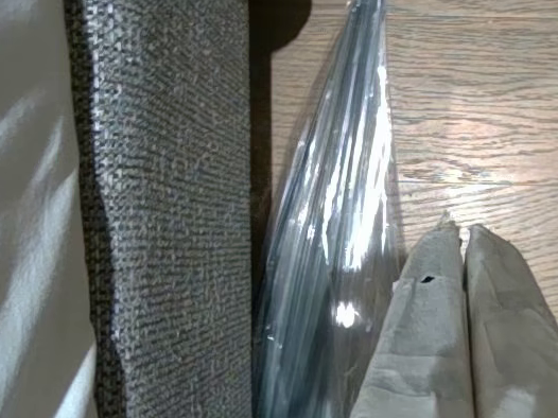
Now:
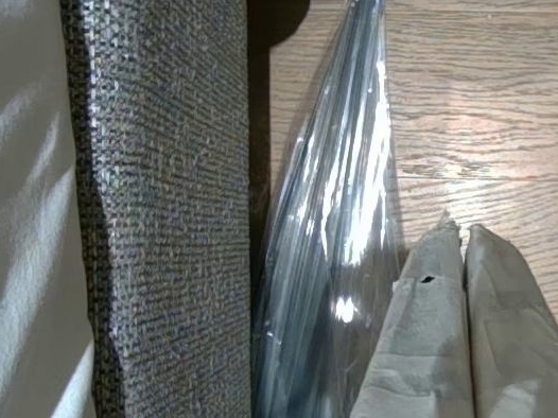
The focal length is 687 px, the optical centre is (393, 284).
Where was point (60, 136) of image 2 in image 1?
[64, 139]
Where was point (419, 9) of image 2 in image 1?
[420, 14]
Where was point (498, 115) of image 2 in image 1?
[498, 119]
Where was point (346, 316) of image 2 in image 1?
[347, 321]
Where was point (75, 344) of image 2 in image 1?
[78, 346]
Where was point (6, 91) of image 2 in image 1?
[11, 95]
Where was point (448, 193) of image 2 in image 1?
[448, 198]
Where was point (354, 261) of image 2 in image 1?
[355, 265]
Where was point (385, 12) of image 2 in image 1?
[386, 17]
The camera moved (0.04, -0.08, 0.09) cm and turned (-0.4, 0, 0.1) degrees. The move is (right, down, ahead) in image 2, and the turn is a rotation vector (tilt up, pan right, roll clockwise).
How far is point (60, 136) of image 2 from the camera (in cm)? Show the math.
Same point in image 1: (64, 139)
Lens distortion: small
With the camera's turn undone = (64, 139) rotated by (0.4, 0, -0.1) degrees = (63, 135)
Shift in x = 63 - 60 = 3 px, too small to triangulate
Depth by eye ≈ 22.8 cm
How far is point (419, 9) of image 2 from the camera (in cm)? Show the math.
Same point in image 1: (420, 14)
Lens distortion: small
With the camera's turn undone = (420, 14) rotated by (0.4, 0, -0.1) degrees = (420, 8)
Shift in x = 420 - 419 = 1 px, too small to triangulate
Depth by eye ≈ 55.4 cm
